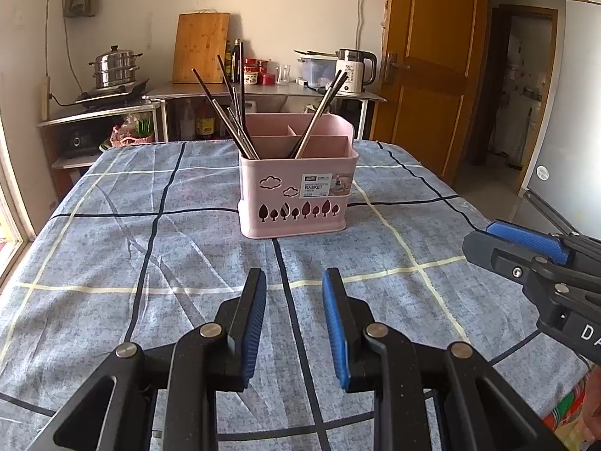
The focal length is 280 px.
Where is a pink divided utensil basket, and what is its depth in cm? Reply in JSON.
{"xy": [288, 198], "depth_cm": 35.3}
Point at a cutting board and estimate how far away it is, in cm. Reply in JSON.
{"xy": [201, 32], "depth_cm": 135.2}
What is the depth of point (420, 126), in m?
1.615
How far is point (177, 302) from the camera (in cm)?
25.9
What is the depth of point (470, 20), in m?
1.265
